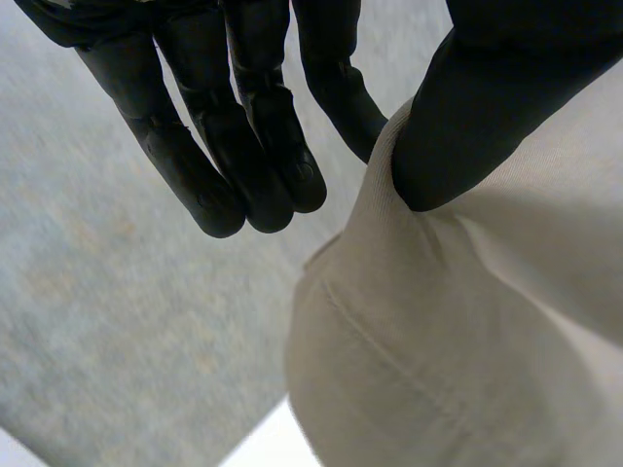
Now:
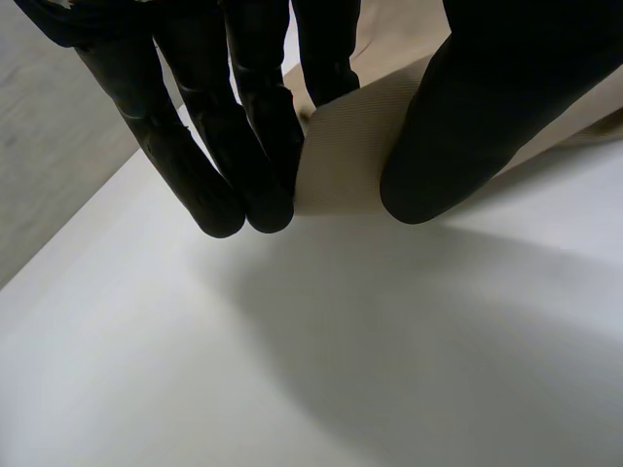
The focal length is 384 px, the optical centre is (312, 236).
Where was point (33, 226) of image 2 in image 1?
[273, 393]
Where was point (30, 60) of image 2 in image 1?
[290, 291]
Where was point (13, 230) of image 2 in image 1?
[262, 395]
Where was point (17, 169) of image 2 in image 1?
[271, 356]
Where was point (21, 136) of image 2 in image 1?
[277, 336]
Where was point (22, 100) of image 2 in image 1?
[282, 314]
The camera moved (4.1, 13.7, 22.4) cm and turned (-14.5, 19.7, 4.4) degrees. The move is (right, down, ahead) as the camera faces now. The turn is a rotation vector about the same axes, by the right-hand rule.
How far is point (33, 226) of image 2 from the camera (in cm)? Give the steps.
Match in image 1: (273, 393)
Lens distortion: small
With the camera's turn undone = (273, 393) rotated by (14.5, -19.7, -4.4) degrees = (146, 304)
Disparity in x = 146 − 33 = 113 px
Pixels from centre = 146 − 312 = -166 px
Depth = (focal length × move right − pixels from centre × move ahead) / disparity = (384 × 4.1 − (-166) × 22.4) / 113 = (1574.4 − (-3718.4)) / 113 = 5292.8 / 113 = 46.8 cm
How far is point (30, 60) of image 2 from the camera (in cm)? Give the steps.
Match in image 1: (290, 291)
Lens distortion: small
With the camera's turn undone = (290, 291) rotated by (14.5, -19.7, -4.4) degrees = (150, 200)
Disparity in y = 200 − 60 = 140 px
Pixels from centre = 200 − 236 = -36 px
Depth = (focal length × move down − pixels from centre × move ahead) / disparity = (384 × 13.7 − (-36) × 22.4) / 140 = (5260.8 − (-806.4)) / 140 = 6067.2 / 140 = 43.3 cm
